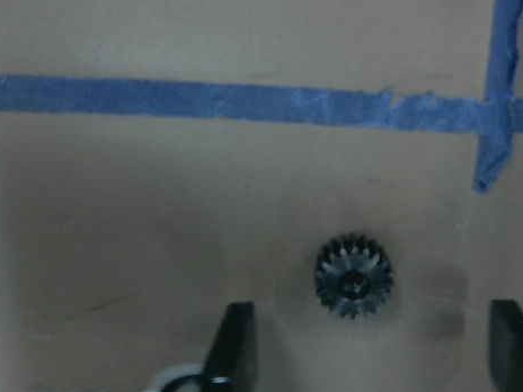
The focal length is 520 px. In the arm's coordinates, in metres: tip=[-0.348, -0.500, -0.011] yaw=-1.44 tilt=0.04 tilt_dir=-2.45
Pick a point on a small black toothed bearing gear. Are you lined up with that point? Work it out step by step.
Small black toothed bearing gear: pixel (353, 274)
Going straight down, the gripper lands at: (370, 323)
Offset right in the image ≈ -0.005 m
Offset up in the image ≈ 0.020 m
Image right, in the arm's axes = (cos(yaw), sin(yaw)) = (cos(-1.44), sin(-1.44)) = (0.130, -0.991)
Image up, in the arm's axes = (-sin(yaw), cos(yaw)) = (0.991, 0.130)
Move = offset right × image right + offset up × image up = -0.005 × (0.130, -0.991) + 0.020 × (0.991, 0.130) = (0.019, 0.008) m
New position = tip + move = (-0.348, -0.500) + (0.019, 0.008) = (-0.329, -0.492) m
Distance to move = √(0.019² + 0.008²) = 0.021 m
Lined up (within 0.02 m)? 0.021 ≥ 0.02, so no
